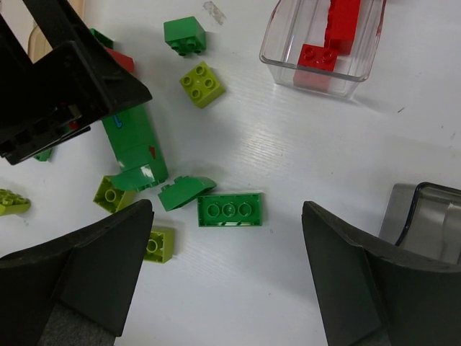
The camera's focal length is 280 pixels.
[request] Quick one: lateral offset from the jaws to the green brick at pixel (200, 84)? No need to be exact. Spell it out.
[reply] Left by three centimetres
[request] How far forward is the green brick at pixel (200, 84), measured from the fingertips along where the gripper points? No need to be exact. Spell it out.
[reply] Sixteen centimetres
